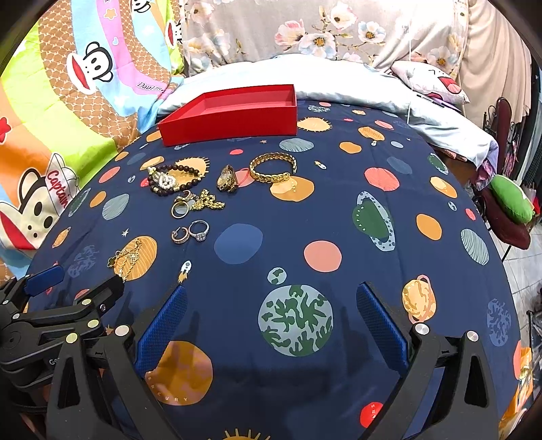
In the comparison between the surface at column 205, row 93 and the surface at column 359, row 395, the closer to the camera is the surface at column 359, row 395.
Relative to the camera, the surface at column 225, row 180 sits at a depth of 225 millimetres.
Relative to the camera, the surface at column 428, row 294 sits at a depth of 129 millimetres.
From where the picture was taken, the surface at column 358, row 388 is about 95 millimetres away.
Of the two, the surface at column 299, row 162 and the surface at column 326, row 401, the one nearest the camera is the surface at column 326, row 401.
